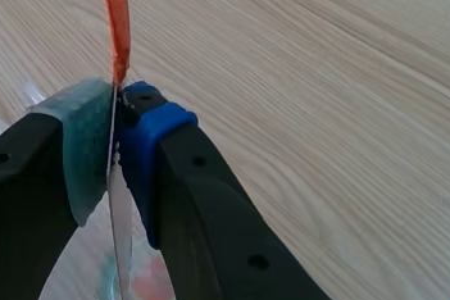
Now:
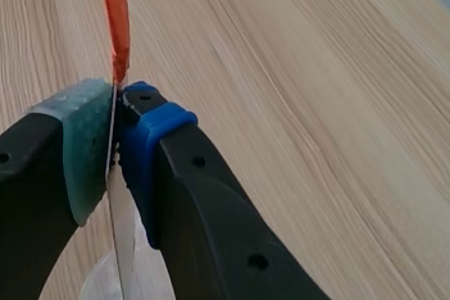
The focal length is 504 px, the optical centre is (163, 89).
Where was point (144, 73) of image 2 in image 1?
out of view
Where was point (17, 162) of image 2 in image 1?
on the gripper
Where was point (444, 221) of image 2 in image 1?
out of view
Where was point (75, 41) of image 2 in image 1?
out of view
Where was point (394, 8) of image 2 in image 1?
out of view
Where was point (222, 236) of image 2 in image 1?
on the gripper
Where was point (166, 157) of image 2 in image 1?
on the gripper
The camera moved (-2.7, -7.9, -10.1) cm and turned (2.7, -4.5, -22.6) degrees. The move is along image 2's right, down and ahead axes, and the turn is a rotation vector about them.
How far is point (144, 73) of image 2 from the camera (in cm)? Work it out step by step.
Same point in image 1: out of view, so can't triangulate
Estimated depth ~ 49.7 cm
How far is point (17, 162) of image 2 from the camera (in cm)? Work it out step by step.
Same point in image 1: it moves with the camera, so can't triangulate
Estimated depth ~ 8.7 cm
